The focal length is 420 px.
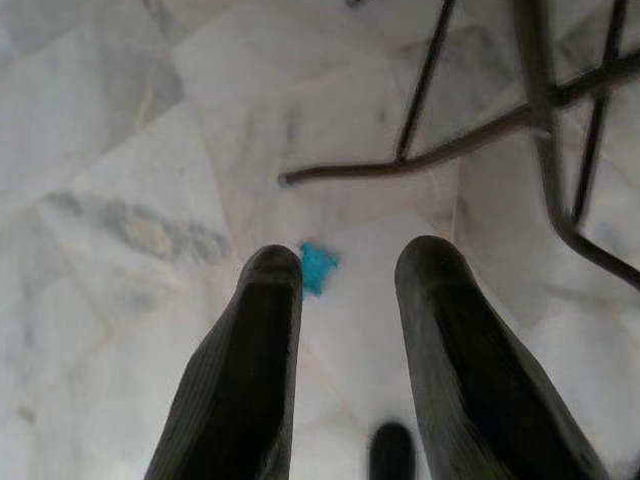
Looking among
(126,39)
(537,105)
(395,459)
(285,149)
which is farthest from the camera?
(126,39)

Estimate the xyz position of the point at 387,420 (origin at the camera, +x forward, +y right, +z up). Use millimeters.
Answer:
(622, 103, -273)

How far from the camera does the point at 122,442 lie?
2.146 ft

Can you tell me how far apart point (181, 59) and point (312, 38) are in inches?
10.98

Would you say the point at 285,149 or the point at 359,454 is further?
the point at 285,149

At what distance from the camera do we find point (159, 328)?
0.69 metres

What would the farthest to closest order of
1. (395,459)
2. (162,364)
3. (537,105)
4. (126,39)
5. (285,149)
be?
(126,39), (285,149), (162,364), (395,459), (537,105)

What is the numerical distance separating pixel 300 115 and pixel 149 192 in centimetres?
32.3

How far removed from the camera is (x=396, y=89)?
803 mm

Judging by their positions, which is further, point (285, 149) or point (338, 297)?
point (285, 149)

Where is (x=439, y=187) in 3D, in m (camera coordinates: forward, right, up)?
(0.714, 0.208, 0.092)

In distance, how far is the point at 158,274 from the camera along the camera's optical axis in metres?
0.72

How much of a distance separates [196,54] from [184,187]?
30.3cm

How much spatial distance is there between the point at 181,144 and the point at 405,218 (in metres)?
0.45

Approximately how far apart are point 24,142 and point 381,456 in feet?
2.96

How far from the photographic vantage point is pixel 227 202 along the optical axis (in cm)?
74.9

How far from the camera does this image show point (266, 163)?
767 mm

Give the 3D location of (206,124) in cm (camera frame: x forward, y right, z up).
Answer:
(81.1, -22.3, 22.8)

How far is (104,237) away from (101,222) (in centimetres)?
3.3

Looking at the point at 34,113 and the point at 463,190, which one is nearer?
the point at 463,190

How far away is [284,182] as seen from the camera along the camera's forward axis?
0.75 meters

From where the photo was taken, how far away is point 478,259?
2.195 ft

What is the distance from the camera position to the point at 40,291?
0.74 metres
